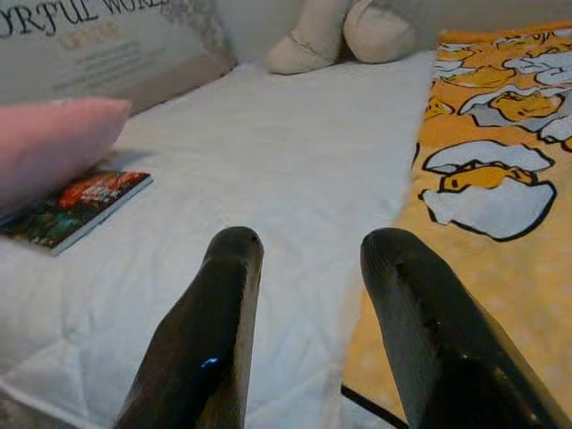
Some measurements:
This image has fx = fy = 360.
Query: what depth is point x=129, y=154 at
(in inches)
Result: 28.6 inches
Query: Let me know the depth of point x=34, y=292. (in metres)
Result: 0.405 metres
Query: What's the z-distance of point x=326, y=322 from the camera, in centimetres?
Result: 30.1 centimetres
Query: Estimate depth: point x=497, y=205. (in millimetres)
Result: 350 millimetres
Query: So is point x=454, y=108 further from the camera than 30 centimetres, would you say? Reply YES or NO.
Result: YES
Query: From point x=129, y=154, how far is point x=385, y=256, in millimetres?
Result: 734 millimetres
